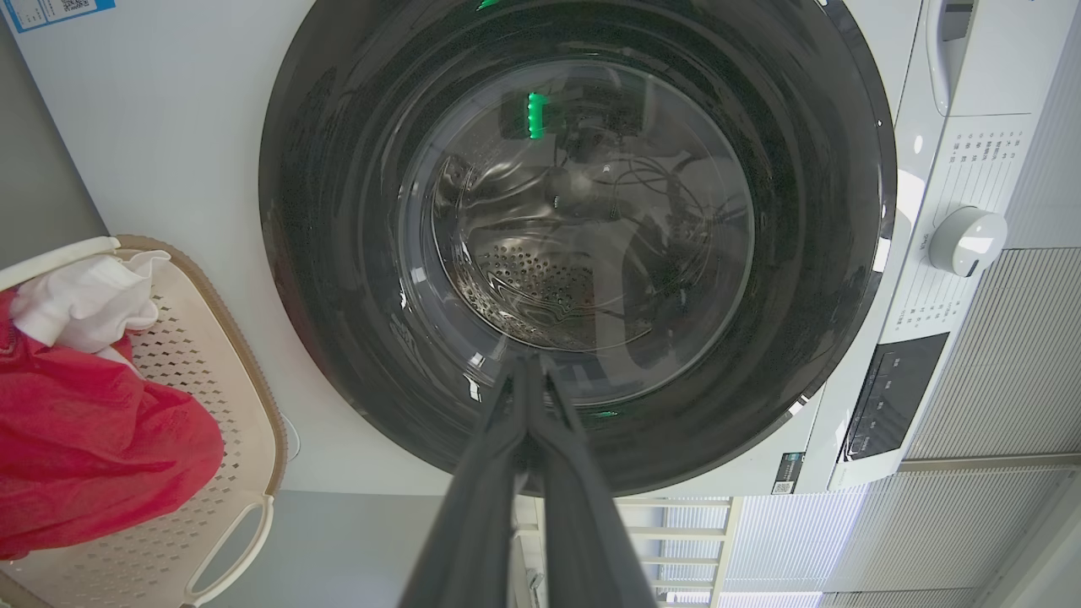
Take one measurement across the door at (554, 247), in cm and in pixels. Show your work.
Actual size ≈ 44.2 cm
Edge pixels: (266, 247), (877, 247)
Size in pixels = 877 - 266 = 611 px
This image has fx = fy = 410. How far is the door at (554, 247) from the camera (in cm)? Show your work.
Depth = focal length × actual size / size in pixels = 410 × 44.2 / 611 = 29.7 cm
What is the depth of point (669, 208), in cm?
33.5
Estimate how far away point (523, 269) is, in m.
0.384
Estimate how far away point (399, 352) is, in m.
0.353
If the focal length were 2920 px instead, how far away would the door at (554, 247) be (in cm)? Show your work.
Depth = focal length × actual size / size in pixels = 2920 × 44.2 / 611 = 211.2 cm
